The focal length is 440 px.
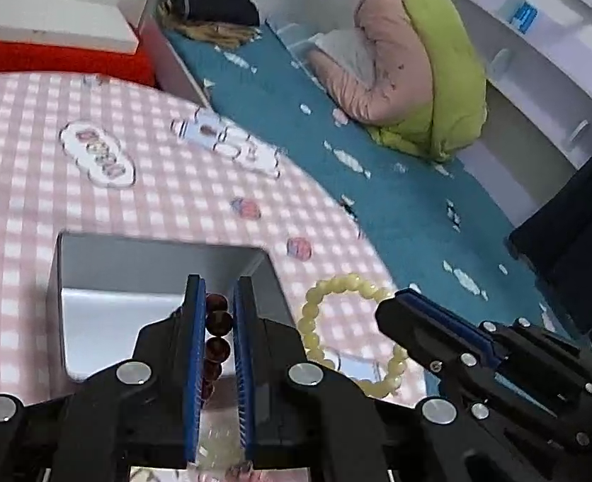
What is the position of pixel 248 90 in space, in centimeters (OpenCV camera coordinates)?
(-13.6, -45.3, 125.6)

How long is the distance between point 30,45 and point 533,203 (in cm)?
190.6

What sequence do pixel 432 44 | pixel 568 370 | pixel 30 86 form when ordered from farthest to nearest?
pixel 432 44
pixel 30 86
pixel 568 370

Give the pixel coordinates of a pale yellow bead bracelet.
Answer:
(349, 333)

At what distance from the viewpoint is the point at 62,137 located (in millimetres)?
361

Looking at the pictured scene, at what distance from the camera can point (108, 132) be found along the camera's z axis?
0.401 m

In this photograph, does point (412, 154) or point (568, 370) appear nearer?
point (568, 370)

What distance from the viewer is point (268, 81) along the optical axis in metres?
1.357

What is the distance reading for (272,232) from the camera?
43.0cm

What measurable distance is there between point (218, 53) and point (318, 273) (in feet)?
3.749

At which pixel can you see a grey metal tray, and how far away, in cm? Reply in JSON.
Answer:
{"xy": [105, 312], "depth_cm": 27.8}

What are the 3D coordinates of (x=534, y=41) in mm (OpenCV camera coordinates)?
(1019, -749, 1452)

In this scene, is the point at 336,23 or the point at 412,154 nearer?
the point at 412,154

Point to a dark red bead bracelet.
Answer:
[216, 340]

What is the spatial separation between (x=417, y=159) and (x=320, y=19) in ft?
2.750

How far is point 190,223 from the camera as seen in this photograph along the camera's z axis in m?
0.382

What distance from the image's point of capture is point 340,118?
1.459 m

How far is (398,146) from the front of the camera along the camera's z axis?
5.000ft

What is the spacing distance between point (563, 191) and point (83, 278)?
150.4 centimetres

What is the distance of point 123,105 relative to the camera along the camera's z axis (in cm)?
43.9
